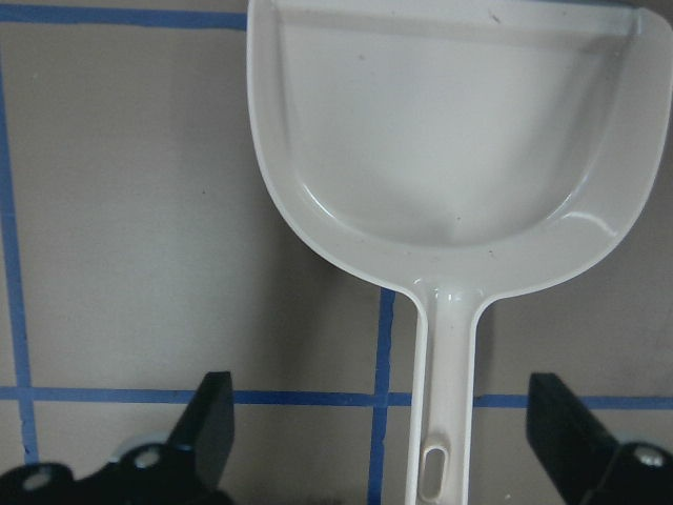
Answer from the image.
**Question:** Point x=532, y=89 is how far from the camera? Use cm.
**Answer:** roughly 29 centimetres

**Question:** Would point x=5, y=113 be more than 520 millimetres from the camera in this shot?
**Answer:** no

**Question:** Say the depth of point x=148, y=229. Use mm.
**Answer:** roughly 303 millimetres

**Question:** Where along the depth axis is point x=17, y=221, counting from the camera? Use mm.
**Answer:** roughly 299 millimetres

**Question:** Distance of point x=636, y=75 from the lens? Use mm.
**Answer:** roughly 285 millimetres

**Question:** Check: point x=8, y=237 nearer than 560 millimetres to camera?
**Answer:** yes

